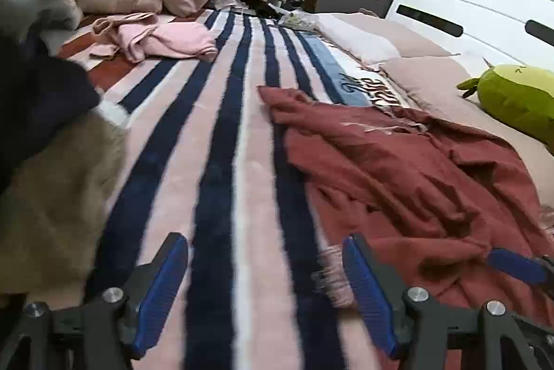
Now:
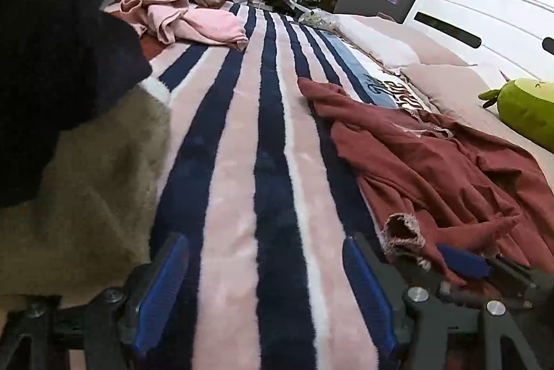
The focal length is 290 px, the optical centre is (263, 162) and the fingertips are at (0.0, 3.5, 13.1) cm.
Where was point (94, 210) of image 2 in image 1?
[43, 226]
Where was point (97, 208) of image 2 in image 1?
[45, 225]
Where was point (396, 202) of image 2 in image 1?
[341, 207]
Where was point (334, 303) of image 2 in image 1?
[261, 308]
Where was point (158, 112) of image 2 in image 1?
[112, 135]
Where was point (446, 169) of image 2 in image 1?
[401, 168]
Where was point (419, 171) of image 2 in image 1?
[372, 172]
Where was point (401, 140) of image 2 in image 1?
[353, 142]
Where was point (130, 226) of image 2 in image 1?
[81, 238]
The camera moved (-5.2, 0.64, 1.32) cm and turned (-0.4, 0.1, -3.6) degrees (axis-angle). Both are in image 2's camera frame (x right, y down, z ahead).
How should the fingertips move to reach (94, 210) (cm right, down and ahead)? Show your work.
Same point in image 1: (43, 226)
Lens distortion: too large to triangulate
Depth ≈ 11.3 cm
Right of the camera ≈ -7.6 cm
Down from the camera ≈ 2.2 cm
From the fingertips = (right, down, depth) − fingertips = (-7.6, 2.2, 11.3) − (0.0, 3.5, 13.1) = (-7.6, -1.3, -1.8) cm
If I closed now, would that point be between the fingertips? no
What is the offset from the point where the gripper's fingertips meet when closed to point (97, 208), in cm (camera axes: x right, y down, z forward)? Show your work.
Same point in image 1: (45, 225)
Lens distortion: too large to triangulate
Depth ≈ 11.5 cm
Right of the camera ≈ -7.5 cm
Down from the camera ≈ 2.1 cm
From the fingertips = (right, down, depth) − fingertips = (-7.5, 2.1, 11.5) − (0.0, 3.5, 13.1) = (-7.5, -1.4, -1.6) cm
If I closed now, would that point be between the fingertips? no
